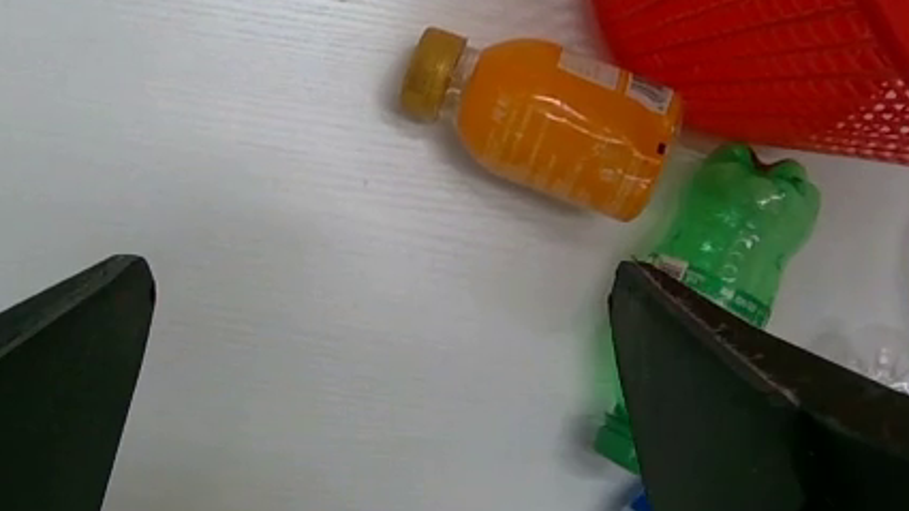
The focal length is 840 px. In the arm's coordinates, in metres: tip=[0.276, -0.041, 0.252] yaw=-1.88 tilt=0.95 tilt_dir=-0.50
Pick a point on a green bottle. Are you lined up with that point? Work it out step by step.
Green bottle: pixel (749, 212)
Spot straight below the gripper: (268, 239)
Gap right in the picture ≈ 0.213 m
Gap up in the picture ≈ 0.011 m
Picture right, in the arm's axes = (cos(yaw), sin(yaw)) = (cos(-1.88), sin(-1.88)) = (-0.304, -0.953)
Picture up, in the arm's axes = (-sin(yaw), cos(yaw)) = (0.953, -0.304)
Move = gap right × picture right + gap up × picture up = 0.213 × (-0.304, -0.953) + 0.011 × (0.953, -0.304) = (-0.054, -0.206) m
New position = tip + move = (0.276, -0.041) + (-0.054, -0.206) = (0.222, -0.247) m
Length of the move = √((-0.054)² + (-0.206)²) = 0.213 m
Lined up (within 0.02 m)? 0.213 ≥ 0.02, so no
